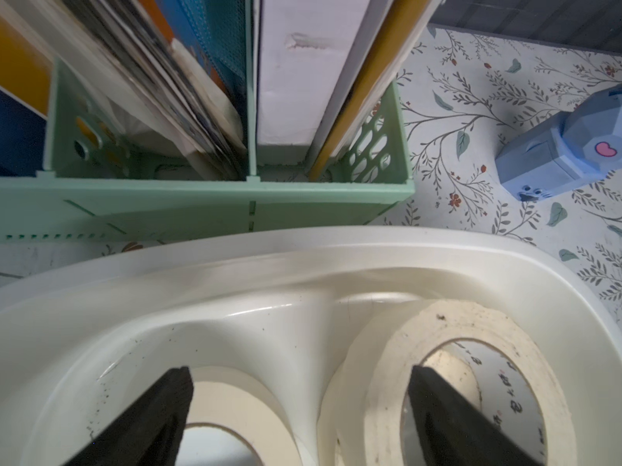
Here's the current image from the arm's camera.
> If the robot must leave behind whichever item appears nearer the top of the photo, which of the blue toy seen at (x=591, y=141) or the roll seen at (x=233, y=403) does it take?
the roll
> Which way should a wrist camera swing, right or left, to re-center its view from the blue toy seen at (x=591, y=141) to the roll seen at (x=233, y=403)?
left
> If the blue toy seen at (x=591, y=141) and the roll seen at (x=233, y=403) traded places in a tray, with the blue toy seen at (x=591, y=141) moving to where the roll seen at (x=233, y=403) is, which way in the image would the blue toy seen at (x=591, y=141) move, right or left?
left
